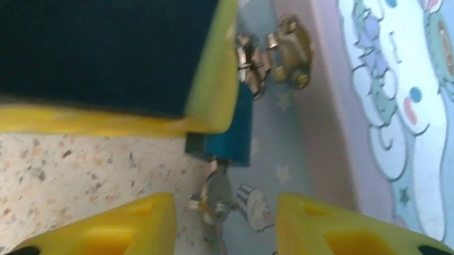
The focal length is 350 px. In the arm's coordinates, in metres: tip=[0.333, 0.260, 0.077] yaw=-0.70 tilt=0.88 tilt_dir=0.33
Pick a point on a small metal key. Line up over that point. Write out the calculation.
Small metal key: pixel (218, 206)
Spot straight below the gripper: (212, 207)
Offset right in the picture ≈ 0.001 m
Offset up in the picture ≈ 0.000 m
Picture right, in the arm's axes = (cos(yaw), sin(yaw)) = (cos(-0.70), sin(-0.70)) = (0.765, -0.644)
Picture up, in the arm's axes = (-sin(yaw), cos(yaw)) = (0.644, 0.765)
Move = offset right × picture right + offset up × picture up = 0.001 × (0.765, -0.644) + 0.000 × (0.644, 0.765) = (0.001, -0.001) m
Target = tip + move = (0.333, 0.260) + (0.001, -0.001) = (0.334, 0.259) m
Distance to move = √(0.001² + (-0.001)²) = 0.001 m
Lined up already (within 0.02 m)? 0.001 < 0.02, so yes
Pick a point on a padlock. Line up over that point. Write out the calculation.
Padlock: pixel (233, 144)
Spot straight below the gripper: (212, 207)
Offset right in the picture ≈ 0.001 m
Offset up in the picture ≈ 0.017 m
Picture right, in the arm's axes = (cos(yaw), sin(yaw)) = (cos(-0.70), sin(-0.70)) = (0.765, -0.644)
Picture up, in the arm's axes = (-sin(yaw), cos(yaw)) = (0.644, 0.765)
Move = offset right × picture right + offset up × picture up = 0.001 × (0.765, -0.644) + 0.017 × (0.644, 0.765) = (0.012, 0.012) m
Target = tip + move = (0.333, 0.260) + (0.012, 0.012) = (0.345, 0.272) m
Distance to move = √(0.012² + 0.012²) = 0.017 m
Lined up already (within 0.02 m)? 0.017 < 0.02, so yes
